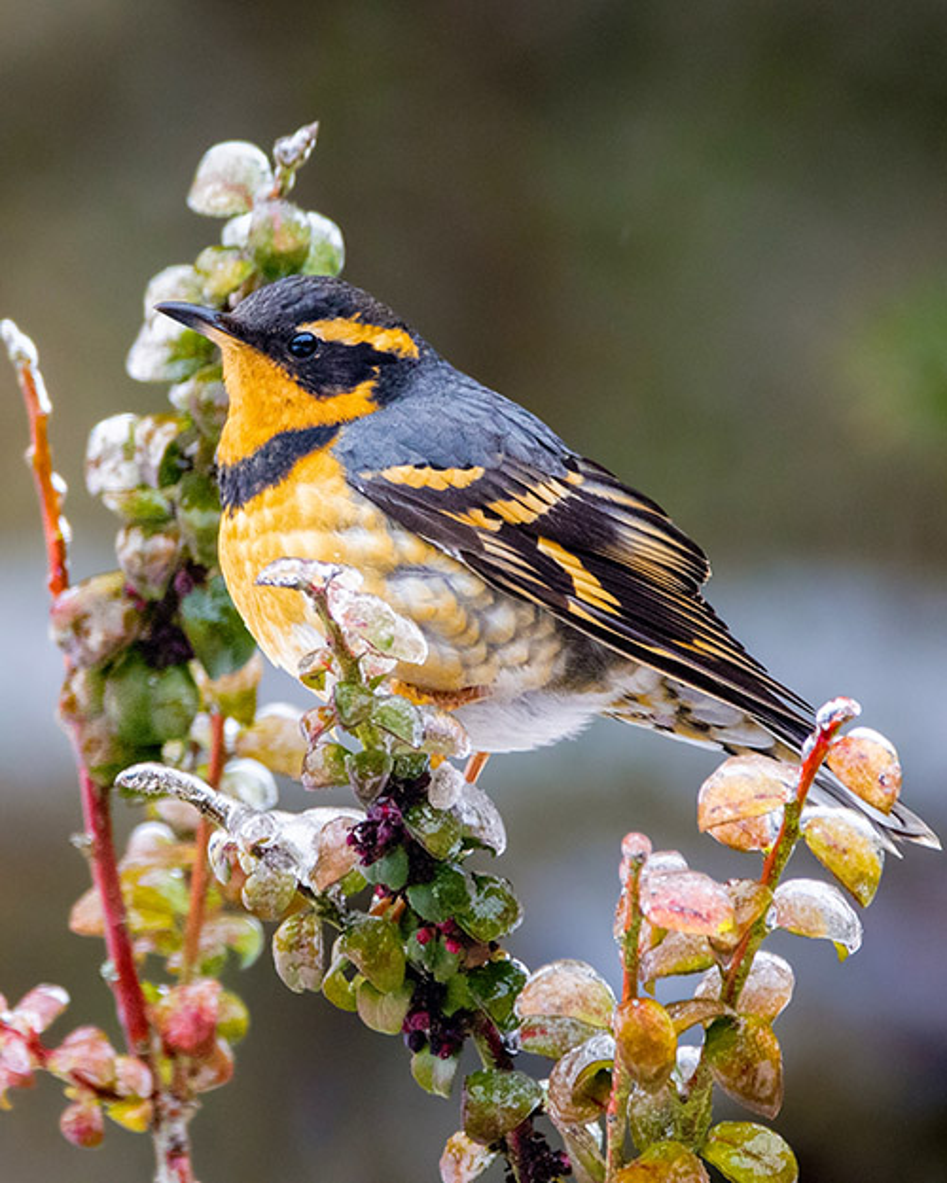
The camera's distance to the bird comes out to 0.480 metres.
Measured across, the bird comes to 0.081 metres.
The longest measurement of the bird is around 0.215 metres.
